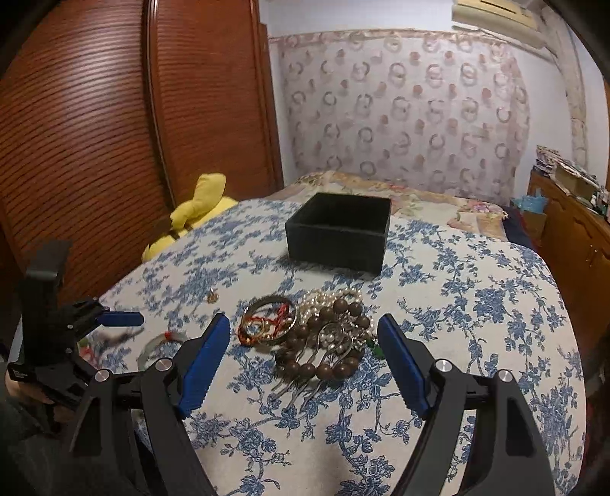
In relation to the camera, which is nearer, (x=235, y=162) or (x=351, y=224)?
(x=351, y=224)

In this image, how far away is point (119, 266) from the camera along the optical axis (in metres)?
0.697

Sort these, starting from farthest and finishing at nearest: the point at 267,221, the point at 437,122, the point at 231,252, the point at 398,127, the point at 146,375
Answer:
the point at 398,127, the point at 437,122, the point at 267,221, the point at 231,252, the point at 146,375

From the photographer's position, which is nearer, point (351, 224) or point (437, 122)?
point (351, 224)

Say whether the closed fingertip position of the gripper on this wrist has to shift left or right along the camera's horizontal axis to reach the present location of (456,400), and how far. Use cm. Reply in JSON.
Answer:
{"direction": "right", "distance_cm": 4.7}

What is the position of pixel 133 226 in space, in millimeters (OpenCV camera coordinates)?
(-658, -120, 727)

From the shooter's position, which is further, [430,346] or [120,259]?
[120,259]

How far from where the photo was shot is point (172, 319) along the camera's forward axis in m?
0.248

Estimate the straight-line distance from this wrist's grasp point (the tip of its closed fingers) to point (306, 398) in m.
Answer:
0.085

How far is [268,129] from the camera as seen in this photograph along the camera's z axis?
1270mm

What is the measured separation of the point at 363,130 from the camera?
185.1 cm

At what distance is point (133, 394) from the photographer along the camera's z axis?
0.174 feet

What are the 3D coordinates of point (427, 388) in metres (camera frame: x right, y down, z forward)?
(0.042, 0.045, 0.063)

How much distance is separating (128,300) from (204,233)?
205 mm

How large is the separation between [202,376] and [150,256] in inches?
25.36

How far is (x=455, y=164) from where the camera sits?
1.619 m

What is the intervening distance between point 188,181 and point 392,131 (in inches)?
67.67

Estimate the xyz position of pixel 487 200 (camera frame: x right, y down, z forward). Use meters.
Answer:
(1.666, -0.518, 1.600)

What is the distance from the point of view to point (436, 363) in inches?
2.80

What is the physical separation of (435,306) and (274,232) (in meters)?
0.285

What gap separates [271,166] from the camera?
4.598 feet

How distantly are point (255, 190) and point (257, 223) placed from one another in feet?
3.113

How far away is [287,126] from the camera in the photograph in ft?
6.992

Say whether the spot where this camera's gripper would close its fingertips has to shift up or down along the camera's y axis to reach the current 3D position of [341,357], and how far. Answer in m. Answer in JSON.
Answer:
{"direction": "down", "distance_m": 0.050}

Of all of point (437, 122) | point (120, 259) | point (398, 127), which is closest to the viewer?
point (120, 259)

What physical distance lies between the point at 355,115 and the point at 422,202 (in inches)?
46.78

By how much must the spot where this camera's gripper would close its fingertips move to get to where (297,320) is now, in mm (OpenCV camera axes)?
(-6, 23, 87)
